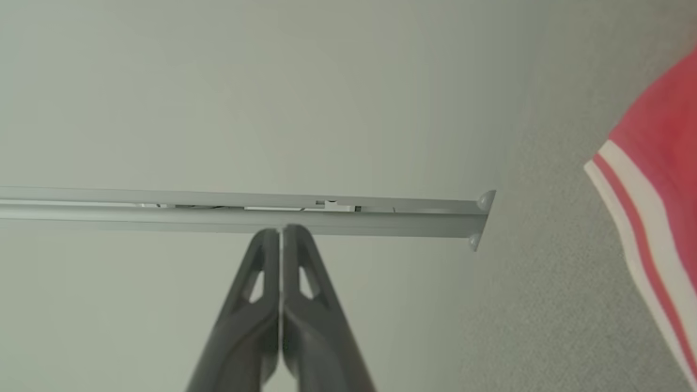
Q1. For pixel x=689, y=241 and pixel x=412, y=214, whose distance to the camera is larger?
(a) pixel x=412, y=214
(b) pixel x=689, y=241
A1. a

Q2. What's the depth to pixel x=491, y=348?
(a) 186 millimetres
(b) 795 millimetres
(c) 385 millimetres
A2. c

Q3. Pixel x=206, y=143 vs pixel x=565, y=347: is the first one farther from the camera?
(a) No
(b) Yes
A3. b

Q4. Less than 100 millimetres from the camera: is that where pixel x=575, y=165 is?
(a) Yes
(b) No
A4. b

